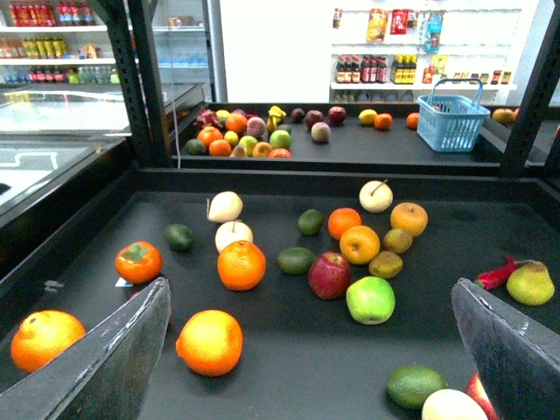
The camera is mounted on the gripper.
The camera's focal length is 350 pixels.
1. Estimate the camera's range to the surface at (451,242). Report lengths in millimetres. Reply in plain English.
Maybe 840 mm.
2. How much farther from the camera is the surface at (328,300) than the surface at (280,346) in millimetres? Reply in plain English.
My estimate is 90 mm.
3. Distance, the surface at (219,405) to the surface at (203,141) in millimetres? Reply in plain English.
It's about 1043 mm.
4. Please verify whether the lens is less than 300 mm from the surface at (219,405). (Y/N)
N
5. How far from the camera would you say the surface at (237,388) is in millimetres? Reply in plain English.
It's 522 mm away.
